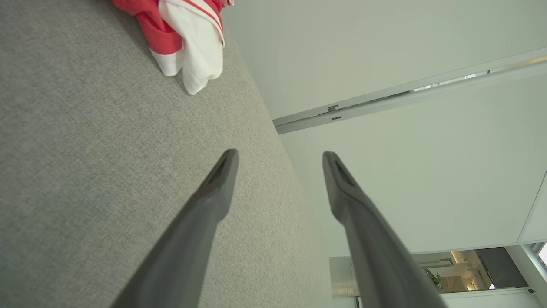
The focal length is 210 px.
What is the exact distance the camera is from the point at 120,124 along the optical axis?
129mm

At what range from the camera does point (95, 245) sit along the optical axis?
112 mm

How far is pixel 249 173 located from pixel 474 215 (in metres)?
1.15

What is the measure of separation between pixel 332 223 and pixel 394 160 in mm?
491

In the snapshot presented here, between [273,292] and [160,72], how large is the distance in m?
0.28

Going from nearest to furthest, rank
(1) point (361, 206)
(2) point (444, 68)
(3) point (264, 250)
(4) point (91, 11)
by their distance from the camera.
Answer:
(1) point (361, 206) → (4) point (91, 11) → (3) point (264, 250) → (2) point (444, 68)

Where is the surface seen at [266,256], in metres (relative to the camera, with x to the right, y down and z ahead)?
(-0.008, 0.131, 0.274)

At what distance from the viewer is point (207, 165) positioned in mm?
198

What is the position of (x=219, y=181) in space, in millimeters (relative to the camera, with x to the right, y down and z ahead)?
(-22, 11, 85)

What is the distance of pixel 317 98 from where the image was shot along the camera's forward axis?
711 millimetres

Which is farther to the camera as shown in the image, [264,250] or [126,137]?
[264,250]

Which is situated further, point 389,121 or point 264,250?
point 389,121

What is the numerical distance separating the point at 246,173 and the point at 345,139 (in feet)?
2.04

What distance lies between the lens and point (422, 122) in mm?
700

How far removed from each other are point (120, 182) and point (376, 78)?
0.71 m

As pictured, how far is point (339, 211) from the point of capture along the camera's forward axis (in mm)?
84

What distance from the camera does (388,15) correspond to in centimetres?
53.4

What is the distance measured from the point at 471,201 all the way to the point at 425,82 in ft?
2.00

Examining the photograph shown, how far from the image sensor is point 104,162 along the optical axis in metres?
0.12

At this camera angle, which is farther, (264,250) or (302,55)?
(302,55)

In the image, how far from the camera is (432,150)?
2.480 feet

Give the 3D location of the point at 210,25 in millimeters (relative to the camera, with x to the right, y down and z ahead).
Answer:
(-52, -108, 170)

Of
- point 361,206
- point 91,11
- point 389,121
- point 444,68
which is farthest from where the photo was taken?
point 389,121
